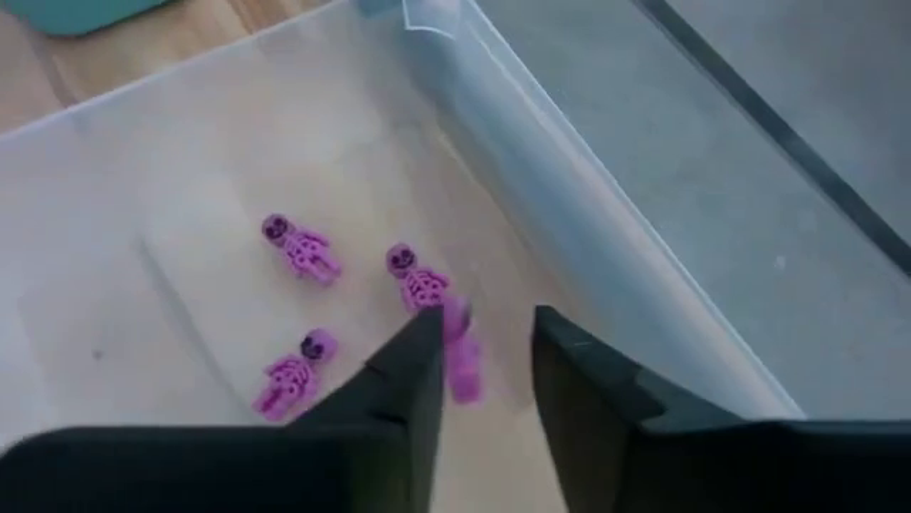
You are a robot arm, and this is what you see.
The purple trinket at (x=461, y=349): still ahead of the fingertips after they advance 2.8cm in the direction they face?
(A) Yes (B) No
(A) Yes
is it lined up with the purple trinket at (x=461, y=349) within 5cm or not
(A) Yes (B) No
(A) Yes
